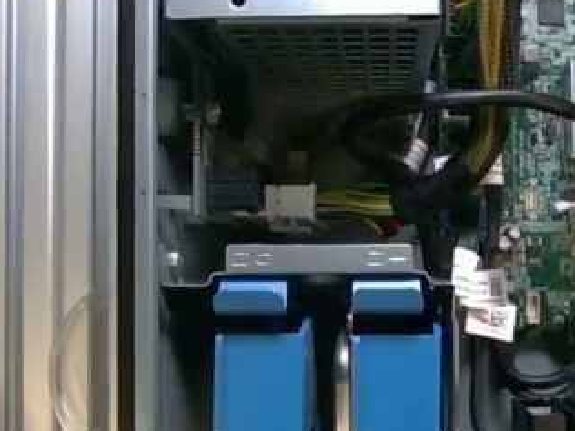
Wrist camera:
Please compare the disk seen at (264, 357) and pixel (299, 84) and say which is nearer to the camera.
disk seen at (264, 357)
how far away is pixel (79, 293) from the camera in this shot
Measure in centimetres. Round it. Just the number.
35
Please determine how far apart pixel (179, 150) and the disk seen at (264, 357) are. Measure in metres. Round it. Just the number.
0.06
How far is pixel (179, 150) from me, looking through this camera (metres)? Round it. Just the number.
0.19
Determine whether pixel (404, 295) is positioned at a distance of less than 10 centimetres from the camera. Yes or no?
no
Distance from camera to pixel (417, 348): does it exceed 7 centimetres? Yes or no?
yes
